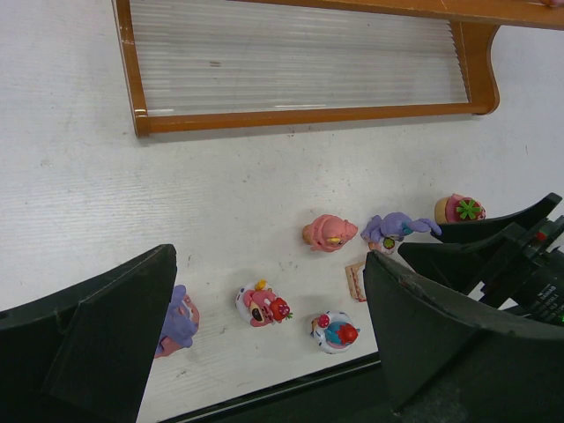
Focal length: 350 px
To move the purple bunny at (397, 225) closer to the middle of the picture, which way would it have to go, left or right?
left
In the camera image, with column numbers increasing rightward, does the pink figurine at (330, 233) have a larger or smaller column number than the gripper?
larger
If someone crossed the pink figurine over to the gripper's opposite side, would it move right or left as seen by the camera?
left
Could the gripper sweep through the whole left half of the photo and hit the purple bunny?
no
